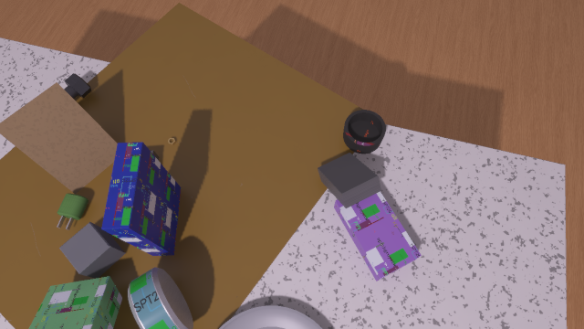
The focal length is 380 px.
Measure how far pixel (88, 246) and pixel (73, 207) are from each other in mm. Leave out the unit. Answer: 75
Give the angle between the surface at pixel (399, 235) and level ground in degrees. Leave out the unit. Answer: 0
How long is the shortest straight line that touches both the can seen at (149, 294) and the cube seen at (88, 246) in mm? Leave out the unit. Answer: 54
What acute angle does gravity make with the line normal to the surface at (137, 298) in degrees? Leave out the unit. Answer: 16
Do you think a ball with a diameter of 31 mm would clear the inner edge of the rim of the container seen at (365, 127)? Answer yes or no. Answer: Yes.
